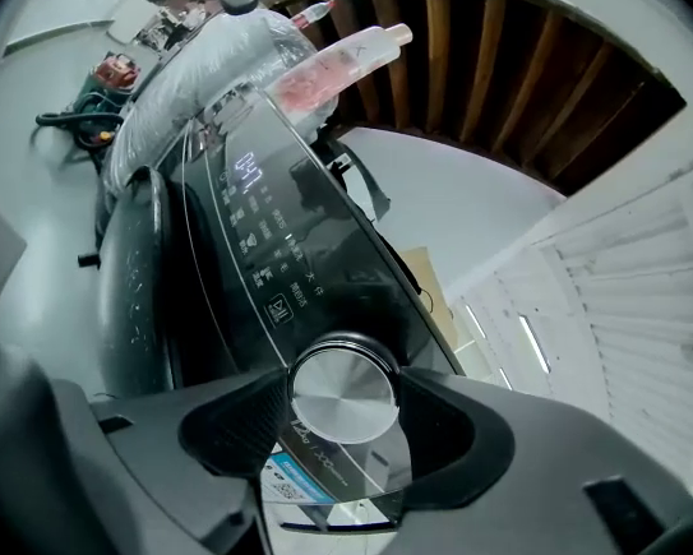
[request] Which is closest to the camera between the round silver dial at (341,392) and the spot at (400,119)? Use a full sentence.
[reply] Between the round silver dial at (341,392) and the spot at (400,119), the lens is nearest to the round silver dial at (341,392).
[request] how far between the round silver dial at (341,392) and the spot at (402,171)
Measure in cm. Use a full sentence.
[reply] The spot at (402,171) lies at a distance from the round silver dial at (341,392) of about 172.9 cm.
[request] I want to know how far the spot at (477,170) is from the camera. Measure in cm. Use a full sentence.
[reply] The spot at (477,170) lies at roughly 124.8 cm from the camera.
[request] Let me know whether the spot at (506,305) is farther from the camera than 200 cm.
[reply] yep
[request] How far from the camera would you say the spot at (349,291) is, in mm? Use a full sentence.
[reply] The z-distance from the camera to the spot at (349,291) is 110 mm.
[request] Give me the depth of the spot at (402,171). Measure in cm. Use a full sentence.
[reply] Relative to the camera, the spot at (402,171) sits at a depth of 145.2 cm.
